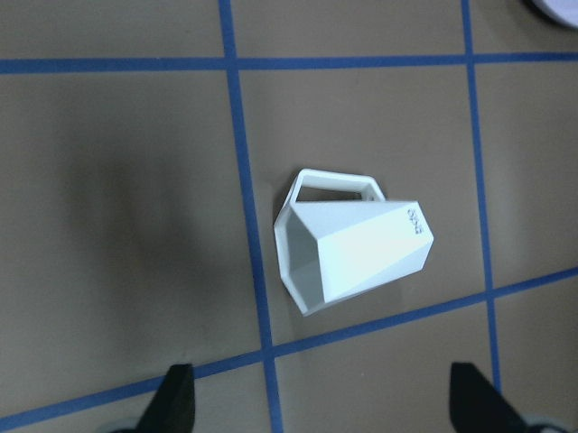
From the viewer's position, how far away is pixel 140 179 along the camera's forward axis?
1.015 feet

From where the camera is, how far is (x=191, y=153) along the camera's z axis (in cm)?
32.1

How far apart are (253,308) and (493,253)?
260 millimetres

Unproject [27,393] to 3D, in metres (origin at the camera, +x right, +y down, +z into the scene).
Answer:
(-0.184, 0.124, 0.288)

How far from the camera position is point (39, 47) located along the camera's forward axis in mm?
284

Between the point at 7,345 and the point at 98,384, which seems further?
the point at 98,384

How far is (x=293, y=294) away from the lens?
0.343 m

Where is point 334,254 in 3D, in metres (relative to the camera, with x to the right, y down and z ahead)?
(0.029, 0.027, 0.290)

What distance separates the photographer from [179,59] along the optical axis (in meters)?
0.316

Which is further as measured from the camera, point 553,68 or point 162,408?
point 553,68

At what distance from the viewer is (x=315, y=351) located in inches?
14.39

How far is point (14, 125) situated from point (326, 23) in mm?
252

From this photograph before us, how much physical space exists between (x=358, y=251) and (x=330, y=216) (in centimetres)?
3.2

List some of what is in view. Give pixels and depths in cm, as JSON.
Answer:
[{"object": "toppled cup", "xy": [352, 248], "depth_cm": 29.6}]

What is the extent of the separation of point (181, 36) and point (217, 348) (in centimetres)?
24.4

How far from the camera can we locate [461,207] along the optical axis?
417 millimetres

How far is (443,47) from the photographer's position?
40.0cm

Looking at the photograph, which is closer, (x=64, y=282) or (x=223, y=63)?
(x=64, y=282)
